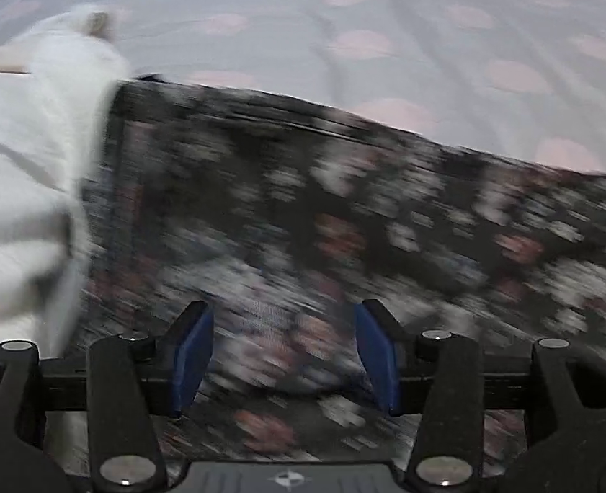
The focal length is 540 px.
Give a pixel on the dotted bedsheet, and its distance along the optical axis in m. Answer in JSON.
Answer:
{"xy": [357, 7], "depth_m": 0.634}

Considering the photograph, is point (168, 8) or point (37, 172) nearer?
point (37, 172)

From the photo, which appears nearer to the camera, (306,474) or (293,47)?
(306,474)

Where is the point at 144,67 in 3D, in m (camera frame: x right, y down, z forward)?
(-0.177, -0.197, 0.556)

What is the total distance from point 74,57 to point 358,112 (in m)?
0.26

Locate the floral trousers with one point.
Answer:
[357,223]

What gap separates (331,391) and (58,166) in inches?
8.05

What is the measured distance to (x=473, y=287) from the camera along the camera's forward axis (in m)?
0.33

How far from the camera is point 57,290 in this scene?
0.27 metres

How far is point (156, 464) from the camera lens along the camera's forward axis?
64 mm

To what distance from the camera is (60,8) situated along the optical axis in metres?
0.67

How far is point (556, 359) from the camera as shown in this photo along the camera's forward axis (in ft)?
0.29

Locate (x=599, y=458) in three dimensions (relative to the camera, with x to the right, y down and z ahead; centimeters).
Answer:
(3.9, 2.9, 5.9)

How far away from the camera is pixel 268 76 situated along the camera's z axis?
1.764ft

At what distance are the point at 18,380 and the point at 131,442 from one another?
28mm

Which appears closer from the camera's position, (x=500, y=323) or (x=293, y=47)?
(x=500, y=323)

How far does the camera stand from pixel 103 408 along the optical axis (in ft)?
0.25

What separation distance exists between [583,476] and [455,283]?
27.7 centimetres

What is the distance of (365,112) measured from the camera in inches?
19.49
